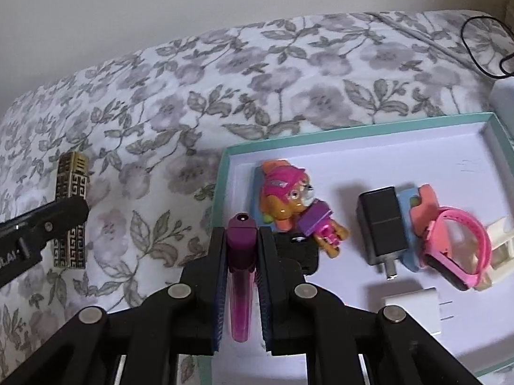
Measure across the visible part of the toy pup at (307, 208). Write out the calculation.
Actual size ≈ 7.5 cm
Opposite edges: (262, 184), (346, 229)
Apparent size = √((346 − 262)² + (229 − 184)²) = 95 px
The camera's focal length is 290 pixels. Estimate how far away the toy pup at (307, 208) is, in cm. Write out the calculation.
Distance from the camera = focal length × actual size / apparent size = 290 × 7.5 / 95 = 22.9 cm
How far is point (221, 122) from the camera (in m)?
0.36
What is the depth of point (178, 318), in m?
0.07
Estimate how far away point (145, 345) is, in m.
0.06
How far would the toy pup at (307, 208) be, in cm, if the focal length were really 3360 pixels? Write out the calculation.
Distance from the camera = focal length × actual size / apparent size = 3360 × 7.5 / 95 = 265.3 cm
